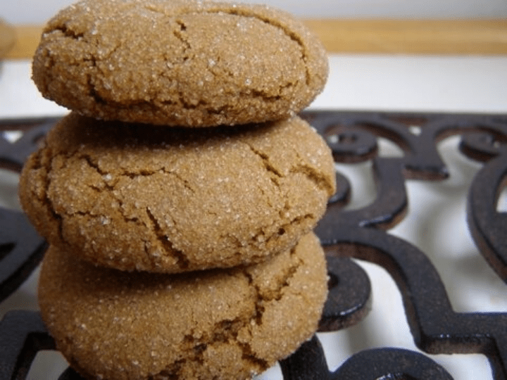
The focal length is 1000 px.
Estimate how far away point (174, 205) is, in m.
0.184
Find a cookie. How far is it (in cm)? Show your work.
Pixel: (176, 193)
Edge pixels: (20, 195), (334, 188)
Size in the image = √((334 − 20)² + (195 − 188)²) = 314 px
Actual size ≈ 5.9 cm
Distance from the camera = focal length × actual size / size in the image = 1000 × 5.9 / 314 = 18.8 cm
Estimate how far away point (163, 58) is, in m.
0.177
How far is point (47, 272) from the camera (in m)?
0.210
